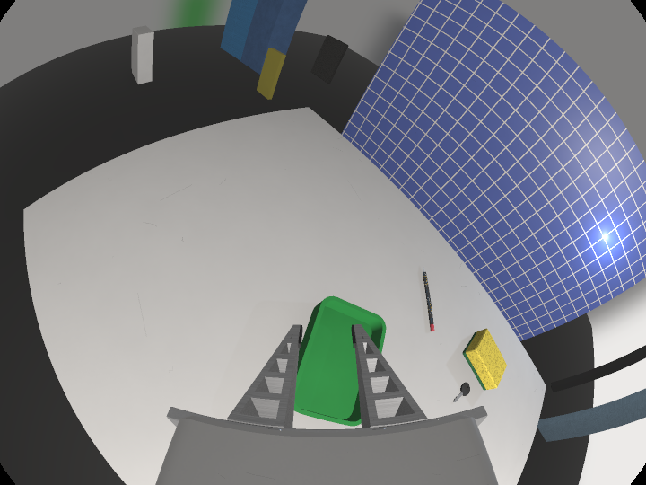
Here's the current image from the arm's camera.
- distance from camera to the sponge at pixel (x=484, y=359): 13 inches.
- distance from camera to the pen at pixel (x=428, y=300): 15 inches.
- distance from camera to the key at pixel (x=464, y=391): 12 inches.
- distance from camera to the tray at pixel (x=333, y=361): 11 inches.
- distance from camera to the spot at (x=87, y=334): 7 inches.
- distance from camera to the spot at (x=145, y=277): 9 inches.
